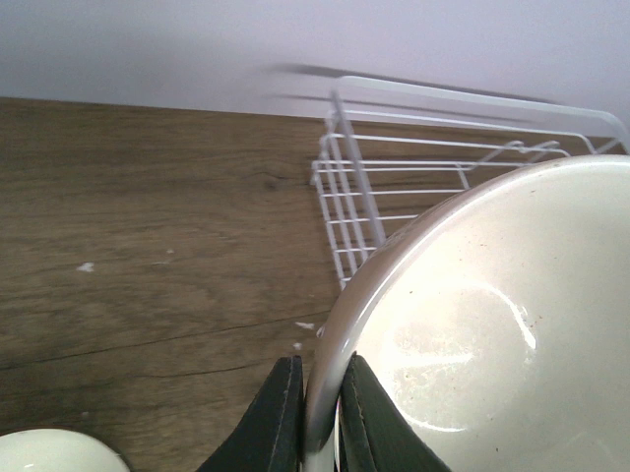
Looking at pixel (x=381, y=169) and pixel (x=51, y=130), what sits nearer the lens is pixel (x=51, y=130).
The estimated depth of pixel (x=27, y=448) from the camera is 20.0 cm.
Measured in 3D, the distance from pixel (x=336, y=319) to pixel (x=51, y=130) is 36.3 cm.
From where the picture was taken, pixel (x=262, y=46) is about 34.3 cm away.
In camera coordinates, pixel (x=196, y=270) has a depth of 33.0 cm.
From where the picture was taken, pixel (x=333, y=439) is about 7.9 cm away.
